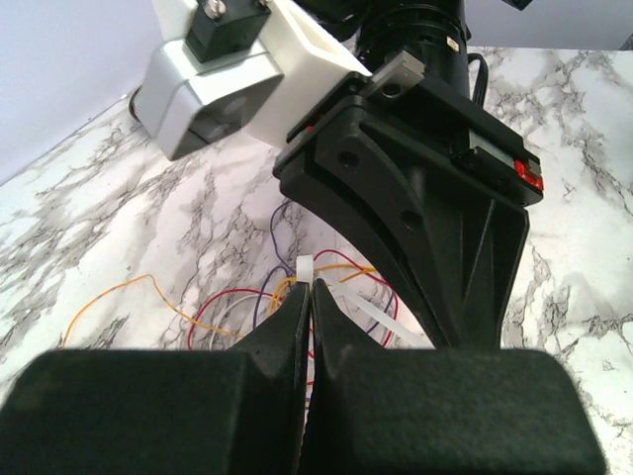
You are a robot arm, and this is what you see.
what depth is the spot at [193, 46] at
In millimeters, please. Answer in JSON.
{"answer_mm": 115}
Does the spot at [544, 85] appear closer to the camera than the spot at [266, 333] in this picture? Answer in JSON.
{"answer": false}
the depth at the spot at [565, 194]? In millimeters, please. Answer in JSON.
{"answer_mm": 349}
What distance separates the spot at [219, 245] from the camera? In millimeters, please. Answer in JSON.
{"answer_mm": 368}
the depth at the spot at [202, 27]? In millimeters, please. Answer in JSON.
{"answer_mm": 109}
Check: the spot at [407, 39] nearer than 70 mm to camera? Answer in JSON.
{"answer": false}
